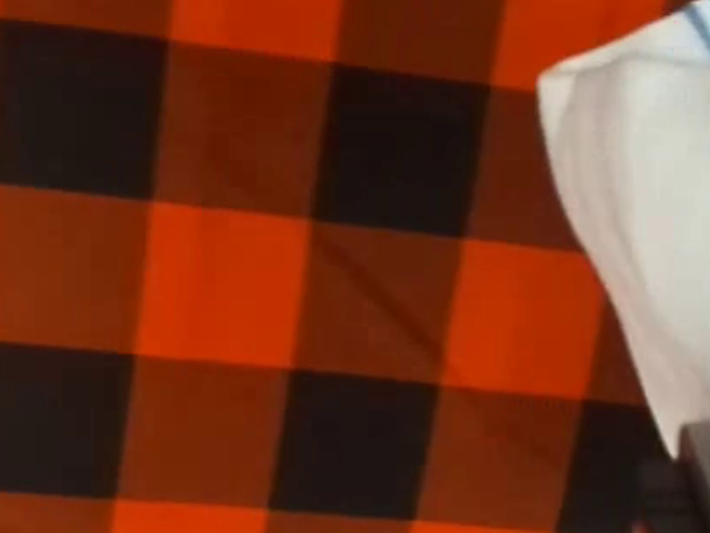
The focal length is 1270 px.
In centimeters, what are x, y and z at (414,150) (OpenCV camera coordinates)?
(1.6, -3.0, 33.3)

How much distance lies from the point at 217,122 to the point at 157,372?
0.222 ft

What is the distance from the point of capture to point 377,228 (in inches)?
13.24

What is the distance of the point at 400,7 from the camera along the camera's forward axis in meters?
0.326

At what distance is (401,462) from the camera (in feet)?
1.146

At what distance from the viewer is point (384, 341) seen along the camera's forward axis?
34.2cm

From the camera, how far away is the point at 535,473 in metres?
0.351

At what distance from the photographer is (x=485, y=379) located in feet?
1.132

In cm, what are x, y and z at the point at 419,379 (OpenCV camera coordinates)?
(1.8, 3.1, 34.5)

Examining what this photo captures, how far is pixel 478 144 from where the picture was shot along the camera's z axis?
33.2cm

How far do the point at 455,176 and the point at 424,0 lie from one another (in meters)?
0.044

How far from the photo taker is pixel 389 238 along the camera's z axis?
337 millimetres

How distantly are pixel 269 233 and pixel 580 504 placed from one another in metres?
0.115

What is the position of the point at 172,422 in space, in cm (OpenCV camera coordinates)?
(-4.8, 4.2, 34.6)

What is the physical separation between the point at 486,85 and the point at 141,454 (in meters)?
0.134

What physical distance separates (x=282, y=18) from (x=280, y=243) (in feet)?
0.185

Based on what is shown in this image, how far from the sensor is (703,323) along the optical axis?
0.159 meters

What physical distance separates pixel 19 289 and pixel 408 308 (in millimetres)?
99
